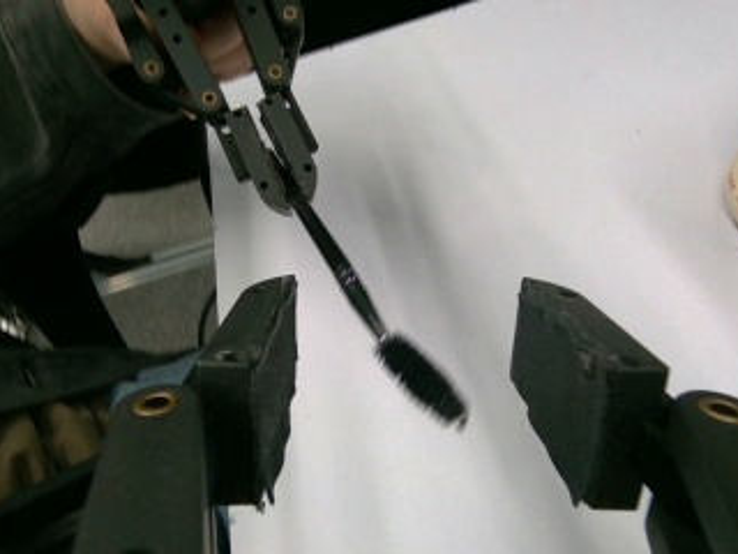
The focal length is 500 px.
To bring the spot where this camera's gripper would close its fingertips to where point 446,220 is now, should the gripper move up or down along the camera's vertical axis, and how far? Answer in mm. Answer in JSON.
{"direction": "up", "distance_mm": 42}

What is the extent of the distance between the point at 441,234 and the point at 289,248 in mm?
99

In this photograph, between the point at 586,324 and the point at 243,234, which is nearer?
the point at 586,324

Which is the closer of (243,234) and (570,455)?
(570,455)

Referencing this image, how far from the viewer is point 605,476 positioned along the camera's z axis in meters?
0.073

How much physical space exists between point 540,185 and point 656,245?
0.076m

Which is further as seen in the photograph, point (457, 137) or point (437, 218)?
point (457, 137)

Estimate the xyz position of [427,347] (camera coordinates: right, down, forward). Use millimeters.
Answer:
(30, 37, 262)

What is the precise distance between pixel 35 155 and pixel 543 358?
305 millimetres

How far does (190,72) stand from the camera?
0.596 feet

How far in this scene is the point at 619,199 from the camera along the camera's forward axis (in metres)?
0.295

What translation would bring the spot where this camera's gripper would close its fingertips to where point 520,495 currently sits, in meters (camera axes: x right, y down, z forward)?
(0.057, 0.084, 0.097)

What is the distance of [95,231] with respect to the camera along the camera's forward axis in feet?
4.280

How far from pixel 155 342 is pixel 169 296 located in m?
0.117

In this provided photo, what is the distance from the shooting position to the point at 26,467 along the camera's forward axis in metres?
0.294

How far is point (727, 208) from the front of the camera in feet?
0.901

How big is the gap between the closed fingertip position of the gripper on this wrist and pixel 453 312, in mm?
165

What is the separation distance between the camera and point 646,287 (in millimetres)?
256

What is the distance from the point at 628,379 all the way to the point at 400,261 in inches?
9.28

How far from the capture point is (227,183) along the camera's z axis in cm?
38.9

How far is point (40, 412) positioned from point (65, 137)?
19.1 centimetres

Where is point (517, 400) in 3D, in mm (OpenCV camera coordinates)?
(69, 57, 234)

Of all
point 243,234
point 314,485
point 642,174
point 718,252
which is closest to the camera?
point 314,485

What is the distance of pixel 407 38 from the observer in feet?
1.529

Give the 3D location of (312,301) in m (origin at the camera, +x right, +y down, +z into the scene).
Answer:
(-0.034, 0.014, 0.298)

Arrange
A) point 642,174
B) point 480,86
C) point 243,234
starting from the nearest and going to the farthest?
point 642,174 < point 243,234 < point 480,86

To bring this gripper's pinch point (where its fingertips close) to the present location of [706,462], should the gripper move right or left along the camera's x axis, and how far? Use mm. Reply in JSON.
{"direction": "right", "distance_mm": 32}
